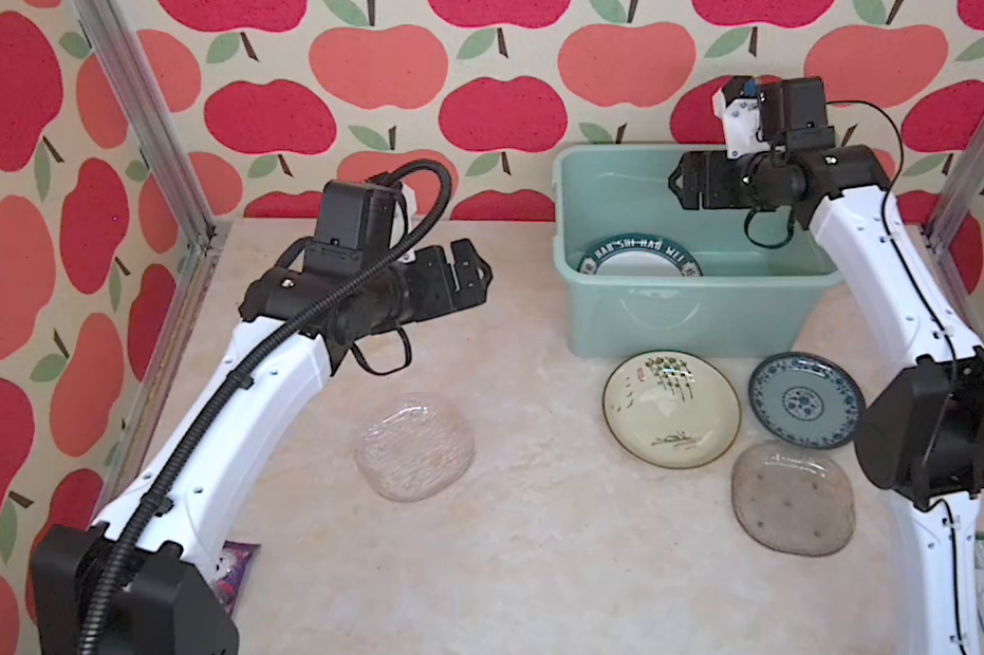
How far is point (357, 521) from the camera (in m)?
0.929
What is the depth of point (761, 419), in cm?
100.1
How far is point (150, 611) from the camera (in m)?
0.416
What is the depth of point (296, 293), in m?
0.571
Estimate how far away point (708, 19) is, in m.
1.016
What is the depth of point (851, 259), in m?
0.671
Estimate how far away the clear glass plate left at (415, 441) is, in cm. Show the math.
Edges: (373, 483), (457, 399)
Actual size ≈ 14.9 cm
Size in the image = √((457 − 373)² + (483 − 399)²) = 119 px
Focal length ≈ 770 px
Distance from the camera = focal length × actual size / size in the image = 770 × 14.9 / 119 = 96.4 cm
